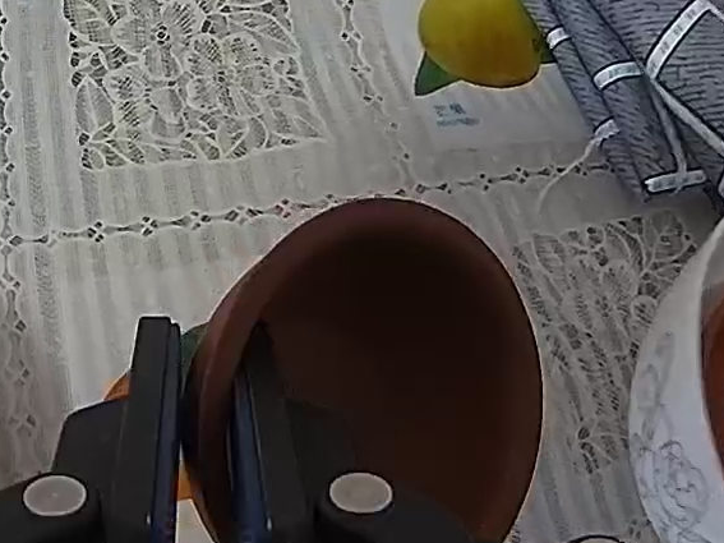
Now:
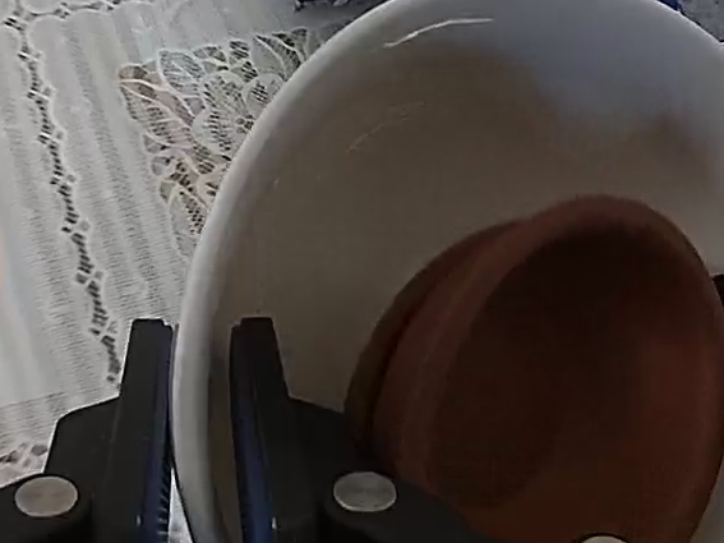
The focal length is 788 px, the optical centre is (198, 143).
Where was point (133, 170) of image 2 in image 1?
hidden
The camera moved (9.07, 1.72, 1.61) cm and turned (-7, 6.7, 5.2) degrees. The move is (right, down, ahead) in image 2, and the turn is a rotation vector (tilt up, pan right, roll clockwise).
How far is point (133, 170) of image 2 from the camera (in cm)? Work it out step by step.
In image 1: hidden, so can't triangulate
Depth ≈ 21.2 cm
